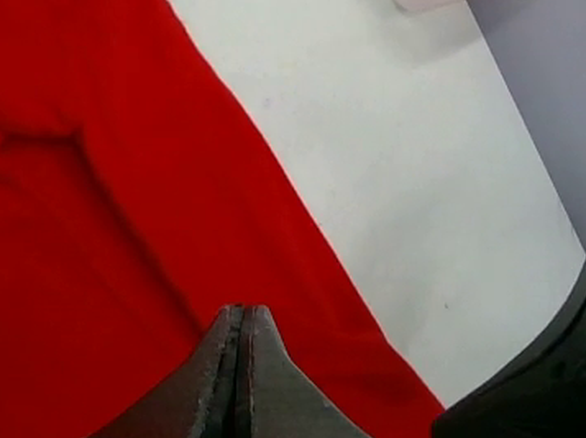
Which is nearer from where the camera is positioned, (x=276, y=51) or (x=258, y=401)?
(x=258, y=401)

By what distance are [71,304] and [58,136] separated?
73mm

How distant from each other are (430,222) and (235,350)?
0.41m

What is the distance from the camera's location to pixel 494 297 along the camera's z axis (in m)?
0.54

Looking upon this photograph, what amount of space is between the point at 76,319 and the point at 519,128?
1.824 feet

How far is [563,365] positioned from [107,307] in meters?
0.20

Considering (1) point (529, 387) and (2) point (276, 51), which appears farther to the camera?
(2) point (276, 51)

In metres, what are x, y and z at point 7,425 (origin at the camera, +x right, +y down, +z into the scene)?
(-0.104, 0.075, 0.230)

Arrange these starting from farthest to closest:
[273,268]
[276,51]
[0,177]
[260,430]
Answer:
[276,51] → [273,268] → [0,177] → [260,430]

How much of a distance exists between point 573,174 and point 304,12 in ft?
1.49

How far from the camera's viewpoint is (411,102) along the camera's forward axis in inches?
20.93

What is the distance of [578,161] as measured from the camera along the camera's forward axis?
2.463ft

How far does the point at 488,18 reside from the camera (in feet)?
2.43

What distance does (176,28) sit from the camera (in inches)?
13.74

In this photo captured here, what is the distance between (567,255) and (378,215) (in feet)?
1.07

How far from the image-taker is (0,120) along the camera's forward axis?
0.842ft

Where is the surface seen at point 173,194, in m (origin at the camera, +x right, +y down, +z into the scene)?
(-0.059, -0.012, 0.314)

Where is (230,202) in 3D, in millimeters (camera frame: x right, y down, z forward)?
(-33, -9, 340)

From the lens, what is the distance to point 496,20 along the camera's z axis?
737 mm

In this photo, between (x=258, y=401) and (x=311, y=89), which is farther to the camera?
(x=311, y=89)

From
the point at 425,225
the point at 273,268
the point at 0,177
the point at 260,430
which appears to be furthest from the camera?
the point at 425,225

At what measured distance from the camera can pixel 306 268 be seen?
36.9 cm

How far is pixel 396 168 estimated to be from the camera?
1.600 feet
